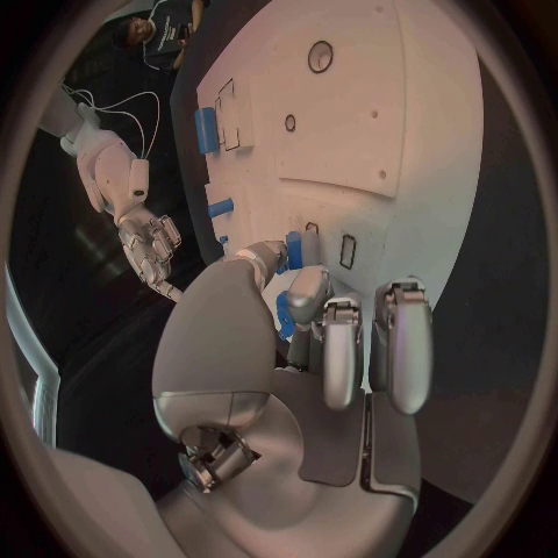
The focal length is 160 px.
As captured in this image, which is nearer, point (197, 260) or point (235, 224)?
point (235, 224)

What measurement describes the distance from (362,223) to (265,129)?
0.124 metres

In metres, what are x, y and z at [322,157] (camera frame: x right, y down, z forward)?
(0.031, -0.073, 0.104)

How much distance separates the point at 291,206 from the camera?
0.490 ft

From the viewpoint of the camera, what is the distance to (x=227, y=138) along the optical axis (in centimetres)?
15.9

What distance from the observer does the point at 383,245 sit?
10.0cm

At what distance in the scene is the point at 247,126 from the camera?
0.471 feet

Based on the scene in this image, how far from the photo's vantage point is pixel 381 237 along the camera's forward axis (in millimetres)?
97

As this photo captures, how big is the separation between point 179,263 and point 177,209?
0.380 m

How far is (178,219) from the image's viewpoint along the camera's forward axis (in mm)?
1046

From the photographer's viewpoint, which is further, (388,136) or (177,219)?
(177,219)

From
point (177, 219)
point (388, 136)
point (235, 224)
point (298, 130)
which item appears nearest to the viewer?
point (388, 136)

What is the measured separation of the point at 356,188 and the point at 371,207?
0.051 feet

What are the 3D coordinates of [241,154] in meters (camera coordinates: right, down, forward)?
(-0.053, -0.134, 0.183)

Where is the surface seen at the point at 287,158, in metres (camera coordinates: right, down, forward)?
(0.006, -0.087, 0.127)

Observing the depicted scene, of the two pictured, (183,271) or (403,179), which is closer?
(403,179)

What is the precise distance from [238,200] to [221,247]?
0.207 meters

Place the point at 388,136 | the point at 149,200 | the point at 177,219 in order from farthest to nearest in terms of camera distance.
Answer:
the point at 177,219 > the point at 149,200 > the point at 388,136

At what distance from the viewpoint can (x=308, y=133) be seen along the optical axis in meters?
0.102

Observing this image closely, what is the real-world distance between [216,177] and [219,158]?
0.111 feet

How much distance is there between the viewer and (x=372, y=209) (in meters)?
0.099

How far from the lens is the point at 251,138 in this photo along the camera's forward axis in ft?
0.501
